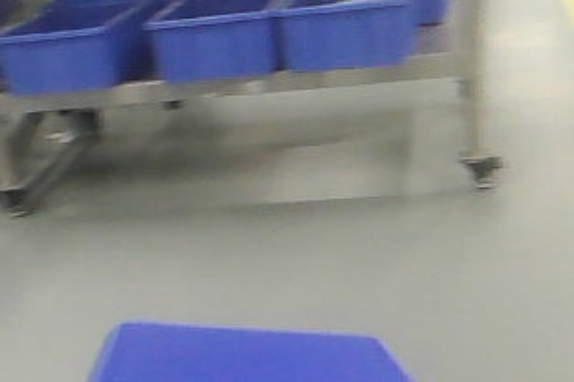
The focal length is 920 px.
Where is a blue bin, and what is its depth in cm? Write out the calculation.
Pixel: (350, 19)
Opposite edges: (279, 25), (413, 16)
Size in pixels = √((413 - 279)² + (25 - 16)²) = 134 px
Actual size ≈ 32.3 cm
Distance = focal length × actual size / size in pixels = 920 × 32.3 / 134 = 221.8 cm
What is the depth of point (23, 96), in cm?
255.6
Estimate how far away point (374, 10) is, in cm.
222.5
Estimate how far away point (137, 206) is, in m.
2.788
